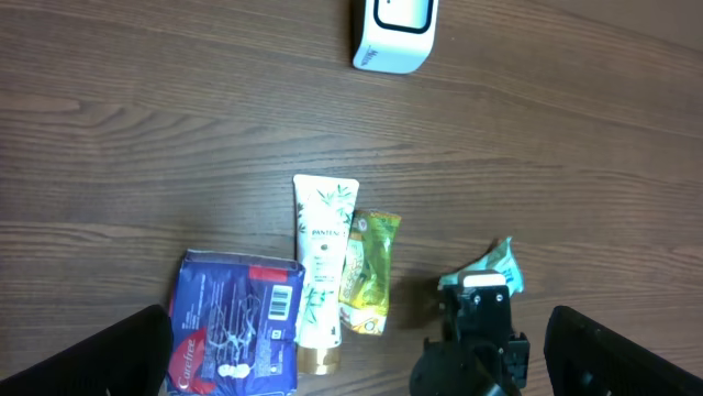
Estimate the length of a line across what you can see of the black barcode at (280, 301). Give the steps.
Real size ≈ 3.4 cm
Edge pixels: (277, 319), (283, 285)
Size in pixels = √((283 - 277)² + (319 - 285)²) = 35 px
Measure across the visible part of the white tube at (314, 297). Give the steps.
Real size ≈ 21.2 cm
Edge pixels: (308, 372), (326, 177)
Size in pixels = √((326 - 308)² + (372 - 177)²) = 196 px
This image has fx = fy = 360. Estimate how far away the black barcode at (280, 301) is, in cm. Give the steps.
Distance = focal length · real size / size in pixels = 360 · 3.4 / 35 = 35.0 cm
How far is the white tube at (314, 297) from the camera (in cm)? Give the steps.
Distance = focal length · real size / size in pixels = 360 · 21.2 / 196 = 38.9 cm
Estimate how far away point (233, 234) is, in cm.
39.5
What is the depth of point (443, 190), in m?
0.482
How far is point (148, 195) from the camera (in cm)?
37.3
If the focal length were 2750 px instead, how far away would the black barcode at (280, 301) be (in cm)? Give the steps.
Distance = focal length · real size / size in pixels = 2750 · 3.4 / 35 = 267.1 cm
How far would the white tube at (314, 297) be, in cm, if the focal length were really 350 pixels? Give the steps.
Distance = focal length · real size / size in pixels = 350 · 21.2 / 196 = 37.9 cm
